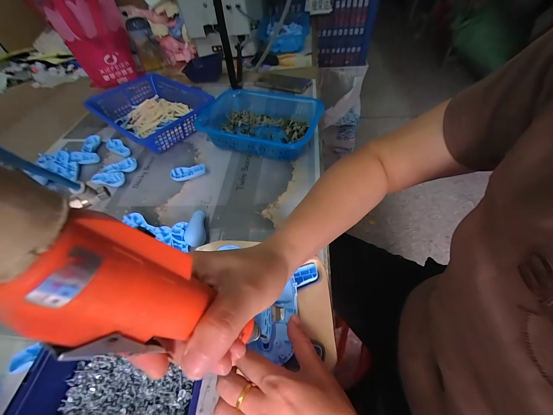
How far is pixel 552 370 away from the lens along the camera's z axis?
0.148m

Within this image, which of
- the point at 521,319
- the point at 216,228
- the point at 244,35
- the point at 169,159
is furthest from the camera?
the point at 244,35

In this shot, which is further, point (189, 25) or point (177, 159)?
point (189, 25)

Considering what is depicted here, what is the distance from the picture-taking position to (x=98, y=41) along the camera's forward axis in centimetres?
69.3

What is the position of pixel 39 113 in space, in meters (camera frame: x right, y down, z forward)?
(-0.842, -0.334, 0.848)

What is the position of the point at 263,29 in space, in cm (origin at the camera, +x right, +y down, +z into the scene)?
(-4.4, -60.9, 82.0)

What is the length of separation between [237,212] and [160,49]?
67.6cm

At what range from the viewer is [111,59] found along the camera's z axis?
729 mm

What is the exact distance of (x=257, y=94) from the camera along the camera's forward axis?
22.36 inches

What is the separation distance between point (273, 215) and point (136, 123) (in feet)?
1.566

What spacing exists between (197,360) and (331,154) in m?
1.159

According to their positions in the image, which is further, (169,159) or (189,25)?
(189,25)

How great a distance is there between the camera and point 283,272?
0.184 m

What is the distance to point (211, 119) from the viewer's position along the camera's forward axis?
1.893 ft

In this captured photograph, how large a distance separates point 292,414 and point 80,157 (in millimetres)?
639

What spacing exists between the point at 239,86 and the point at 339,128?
57.6cm

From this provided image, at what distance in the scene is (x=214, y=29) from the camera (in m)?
0.742

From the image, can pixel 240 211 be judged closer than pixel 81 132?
Yes

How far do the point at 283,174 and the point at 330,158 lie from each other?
2.546 ft

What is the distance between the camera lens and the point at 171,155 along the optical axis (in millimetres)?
551

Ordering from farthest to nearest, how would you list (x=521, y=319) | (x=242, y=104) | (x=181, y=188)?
(x=242, y=104) > (x=181, y=188) > (x=521, y=319)

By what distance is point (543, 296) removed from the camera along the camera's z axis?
15.5cm

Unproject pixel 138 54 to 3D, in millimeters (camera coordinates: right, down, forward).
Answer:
(-445, -492, 771)
